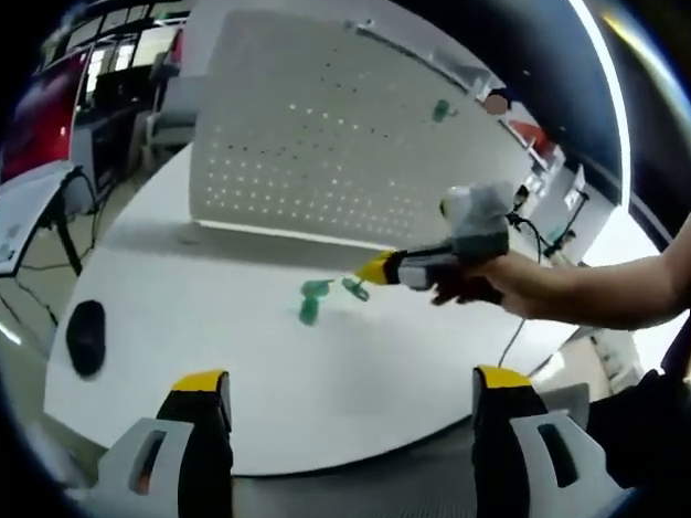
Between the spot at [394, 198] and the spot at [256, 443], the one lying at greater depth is the spot at [394, 198].
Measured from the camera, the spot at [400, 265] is 25.6 cm away.
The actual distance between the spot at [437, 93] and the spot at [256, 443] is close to 53.9 cm.
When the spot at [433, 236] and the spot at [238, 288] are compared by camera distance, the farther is the spot at [433, 236].
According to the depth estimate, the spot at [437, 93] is 29.9 cm from the camera.
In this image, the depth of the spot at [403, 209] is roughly 46.0 cm.
